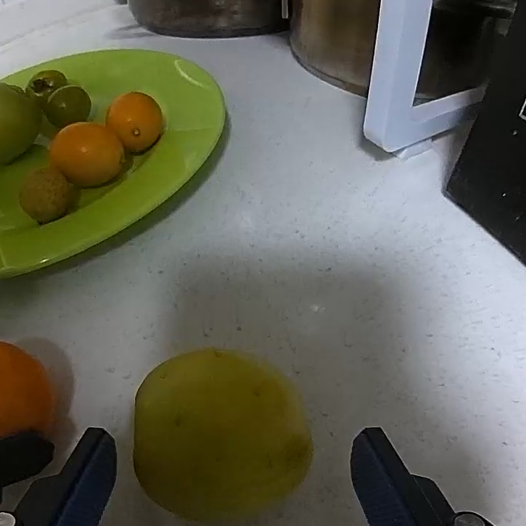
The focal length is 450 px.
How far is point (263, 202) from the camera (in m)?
0.208
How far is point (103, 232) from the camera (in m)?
0.174
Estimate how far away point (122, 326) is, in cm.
17.2
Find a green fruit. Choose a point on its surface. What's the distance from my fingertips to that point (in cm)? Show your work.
Where the fingertips would meet: pixel (237, 435), depth ≈ 12.9 cm
Green fruit: pixel (220, 424), depth ≈ 10.2 cm
Ahead = object depth - fingertip depth = 10.2 - 12.9 = -2.7 cm
Right of the fingertips ≈ -0.4 cm
Down from the fingertips ≈ -1.0 cm
Distance = √(ahead² + right² + down²) = √((-2.7)² + (-0.4)² + (-1.0)²) = 2.9 cm
